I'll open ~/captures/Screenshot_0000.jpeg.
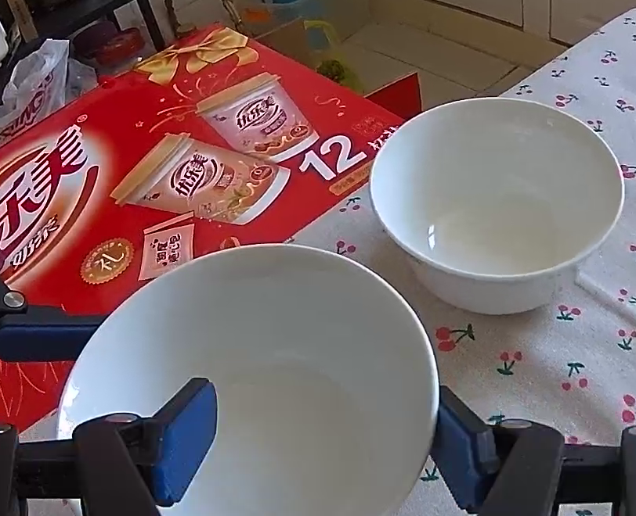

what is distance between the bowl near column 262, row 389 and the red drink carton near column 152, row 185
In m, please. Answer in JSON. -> {"value_m": 0.289}
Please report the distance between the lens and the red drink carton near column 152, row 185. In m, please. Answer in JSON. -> {"value_m": 0.421}
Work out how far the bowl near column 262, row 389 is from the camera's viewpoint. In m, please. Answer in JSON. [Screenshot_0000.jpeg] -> {"value_m": 0.169}
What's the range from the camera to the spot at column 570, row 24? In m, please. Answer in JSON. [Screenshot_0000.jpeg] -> {"value_m": 1.179}
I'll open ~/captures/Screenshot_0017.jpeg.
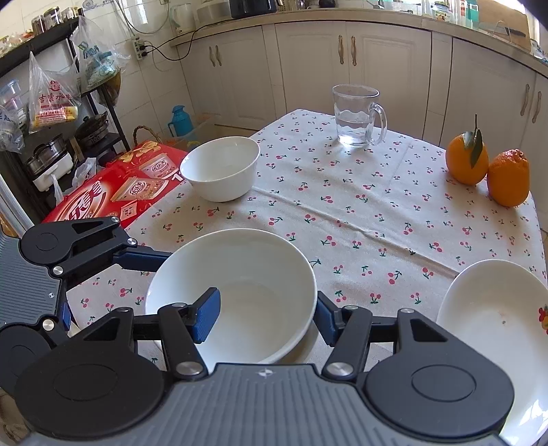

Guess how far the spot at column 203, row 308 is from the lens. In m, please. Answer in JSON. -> {"value_m": 0.109}
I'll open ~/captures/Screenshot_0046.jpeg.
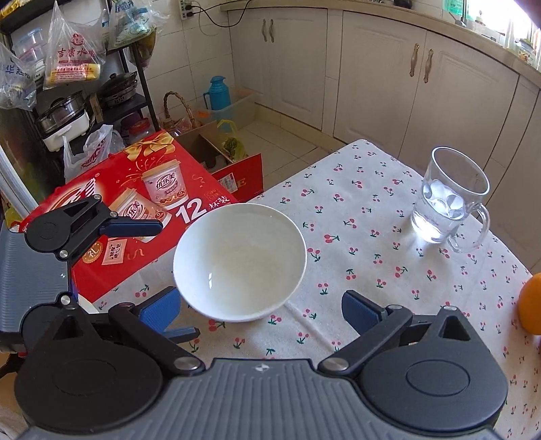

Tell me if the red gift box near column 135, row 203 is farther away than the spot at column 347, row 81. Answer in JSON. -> {"value": false}
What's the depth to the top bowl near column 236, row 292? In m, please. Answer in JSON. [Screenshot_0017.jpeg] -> {"value_m": 0.172}
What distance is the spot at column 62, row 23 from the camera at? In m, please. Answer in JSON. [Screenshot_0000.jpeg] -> {"value_m": 1.109}
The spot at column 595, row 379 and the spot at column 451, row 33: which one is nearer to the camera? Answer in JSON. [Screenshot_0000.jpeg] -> {"value": "spot at column 595, row 379"}
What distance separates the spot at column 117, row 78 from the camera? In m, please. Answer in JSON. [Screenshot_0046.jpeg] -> {"value_m": 0.933}
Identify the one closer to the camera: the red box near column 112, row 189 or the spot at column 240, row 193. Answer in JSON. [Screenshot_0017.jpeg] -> {"value": "spot at column 240, row 193"}
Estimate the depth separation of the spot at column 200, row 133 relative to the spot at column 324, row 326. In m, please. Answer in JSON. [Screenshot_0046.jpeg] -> {"value_m": 0.658}
